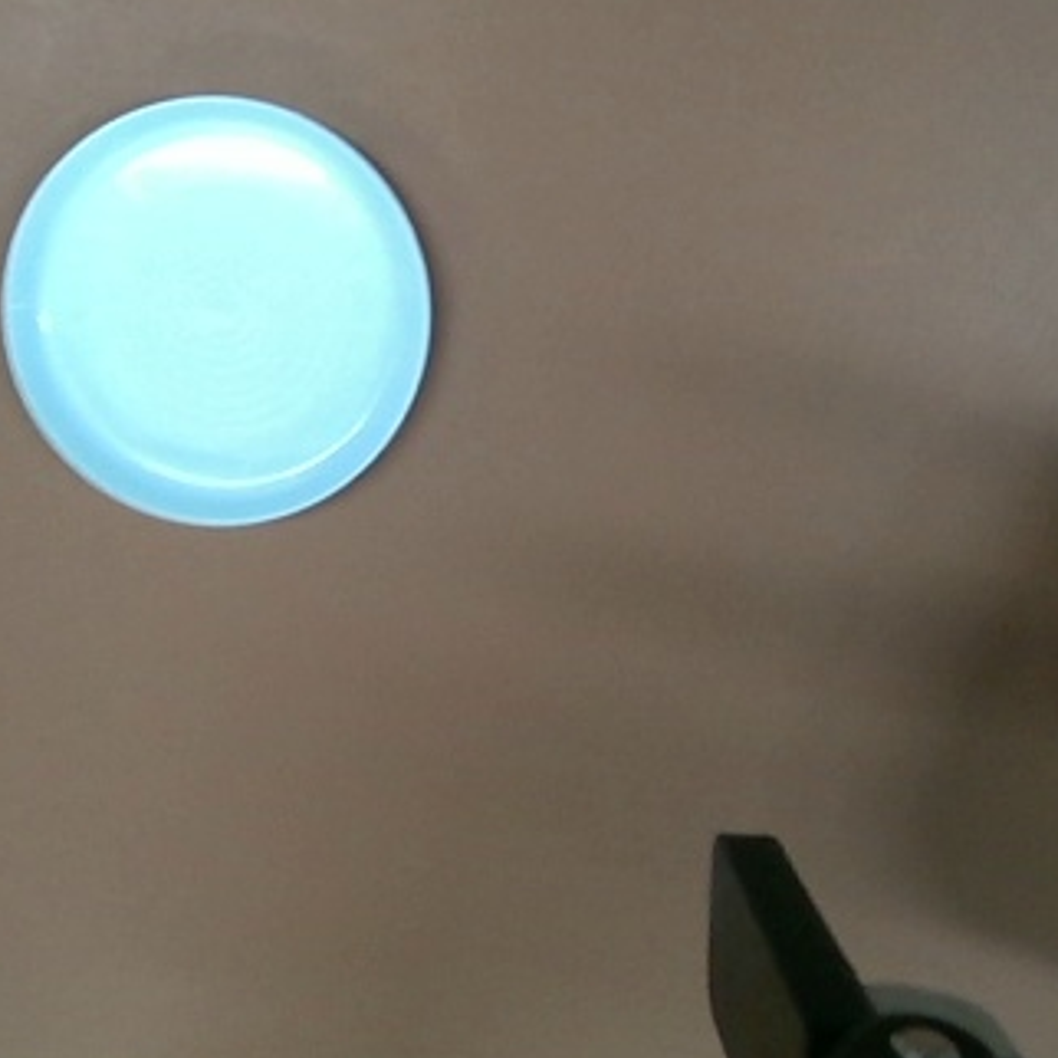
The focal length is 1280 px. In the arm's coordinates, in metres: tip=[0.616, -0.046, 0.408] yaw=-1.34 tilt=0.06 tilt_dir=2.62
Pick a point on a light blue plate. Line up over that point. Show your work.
Light blue plate: at (218, 297)
Spot straight below the gripper: (431, 440)
Offset right in the image ≈ -0.092 m
Offset up in the image ≈ 0.066 m
Image right, in the arm's axes = (cos(yaw), sin(yaw)) = (cos(-1.34), sin(-1.34)) = (0.229, -0.973)
Image up, in the arm's axes = (-sin(yaw), cos(yaw)) = (0.973, 0.229)
Move = offset right × image right + offset up × image up = -0.092 × (0.229, -0.973) + 0.066 × (0.973, 0.229) = (0.043, 0.105) m
New position = tip + move = (0.616, -0.046) + (0.043, 0.105) = (0.659, 0.059) m
Distance to move = √(0.043² + 0.105²) = 0.113 m
Lined up already (within 0.02 m)? 0.113 ≥ 0.02, so no
